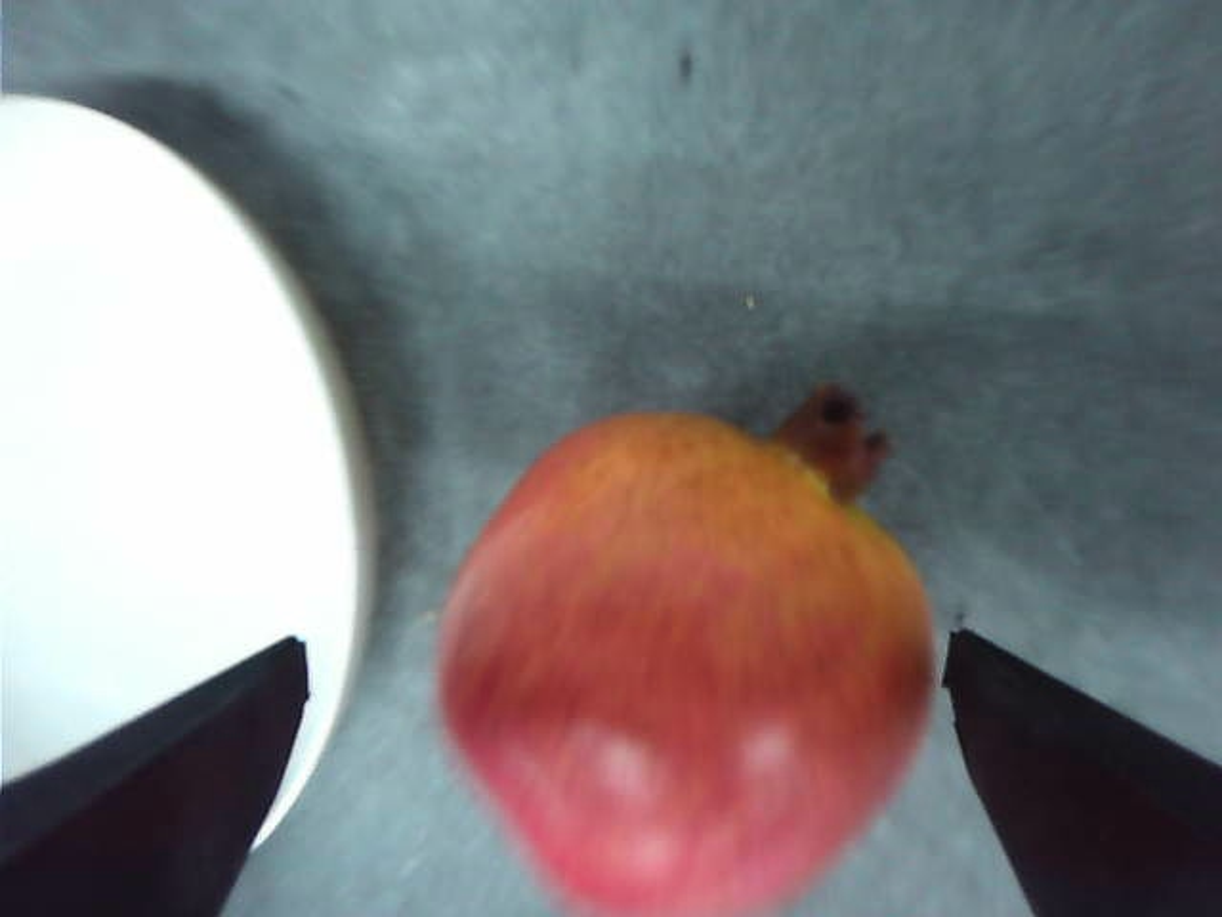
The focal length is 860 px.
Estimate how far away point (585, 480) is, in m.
0.13
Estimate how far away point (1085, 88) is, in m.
0.15
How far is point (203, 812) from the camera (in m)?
0.09
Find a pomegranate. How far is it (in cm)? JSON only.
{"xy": [688, 658], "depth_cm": 10.6}
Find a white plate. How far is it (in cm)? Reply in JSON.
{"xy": [153, 480], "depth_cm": 22.9}
